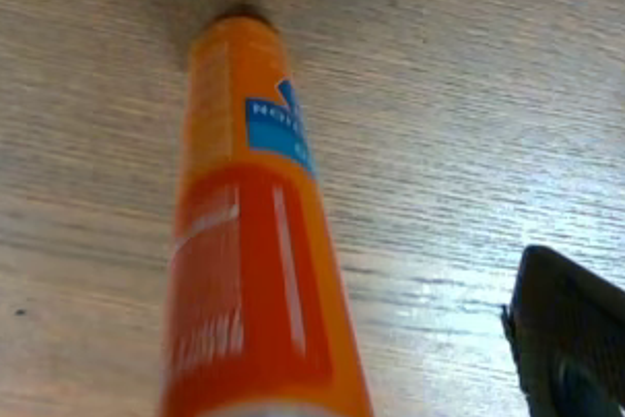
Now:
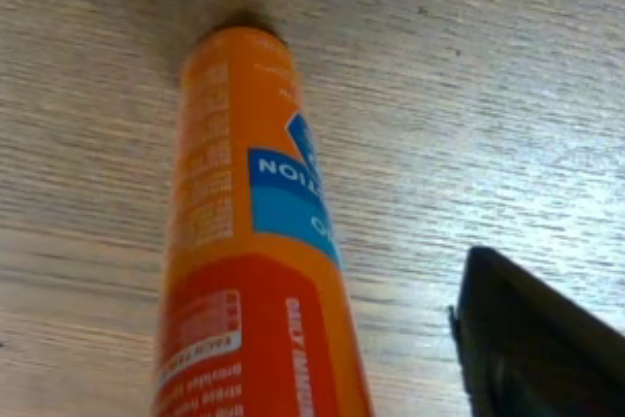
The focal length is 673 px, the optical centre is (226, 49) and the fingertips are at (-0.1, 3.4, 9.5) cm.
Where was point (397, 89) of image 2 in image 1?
[373, 73]
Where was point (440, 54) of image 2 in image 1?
[409, 42]
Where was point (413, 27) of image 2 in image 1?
[386, 18]
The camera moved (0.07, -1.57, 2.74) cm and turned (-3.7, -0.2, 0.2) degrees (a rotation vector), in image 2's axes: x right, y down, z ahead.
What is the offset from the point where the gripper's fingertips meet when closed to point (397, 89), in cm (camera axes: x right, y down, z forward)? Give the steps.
Same point in image 1: (373, 73)
Lens distortion: small
Without the rotation = (373, 73) rotated by (3.7, 0.2, -0.2) degrees = (375, 29)
Disparity in y = 29 − 89 = -60 px
Pixels from centre = 29 − 49 = -20 px
Depth = (focal length × move down − pixels from centre × move ahead) / disparity = (673 × (-1.57) − (-20) × 2.74) / (-60) = (-1056.61 − (-54.8)) / (-60) = -1001.81 / (-60) = 16.7 cm
Right of the camera = (x − centre x) × depth / focal length = (397 − 226) × 16.7 / 673 = 4.2 cm
Down from the camera = (y − centre y) × depth / focal length = (89 − 49) × 16.7 / 673 = 1.0 cm
Offset = (right, down, depth) − fingertips = (4.2, 1.0, 16.7) − (-0.1, 3.4, 9.5) = (4.3, -2.4, 7.2) cm
If I closed now, would that point be between the fingertips? no
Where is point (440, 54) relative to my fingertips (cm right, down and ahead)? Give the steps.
Same point in image 1: (409, 42)
Lens distortion: small
Without the rotation = (409, 42) rotated by (3.7, 0.2, -0.2) degrees = (412, -2)
Disparity in y = -2 − 54 = -56 px
Pixels from centre = -2 − 49 = -51 px
Depth = (focal length × move down − pixels from centre × move ahead) / disparity = (673 × (-1.57) − (-51) × 2.74) / (-56) = (-1056.61 − (-139.74)) / (-56) = -916.87 / (-56) = 16.4 cm
Right of the camera = (x − centre x) × depth / focal length = (440 − 226) × 16.4 / 673 = 5.2 cm
Down from the camera = (y − centre y) × depth / focal length = (54 − 49) × 16.4 / 673 = 0.1 cm
Offset = (right, down, depth) − fingertips = (5.2, 0.1, 16.4) − (-0.1, 3.4, 9.5) = (5.3, -3.3, 6.9) cm
If I closed now, would that point be between the fingertips? no
